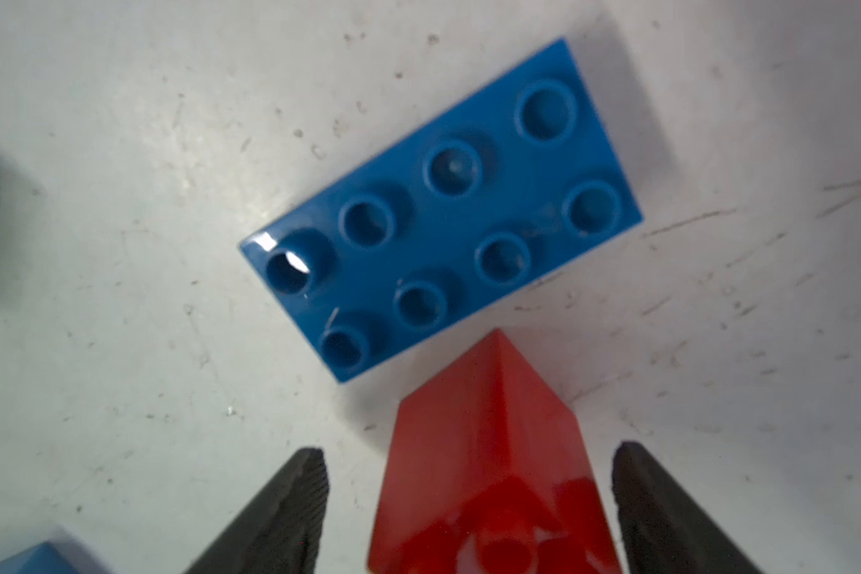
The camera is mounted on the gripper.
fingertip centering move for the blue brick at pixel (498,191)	5 mm right; 62 mm up.
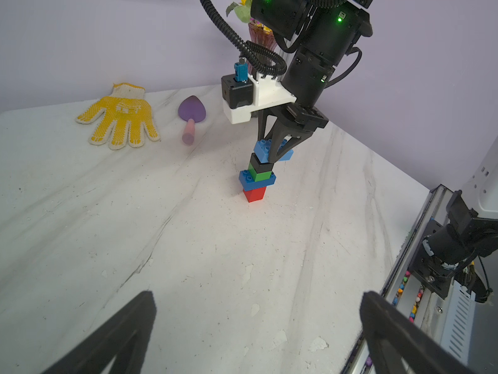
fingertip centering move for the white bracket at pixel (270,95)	12 mm right; 61 mm up.
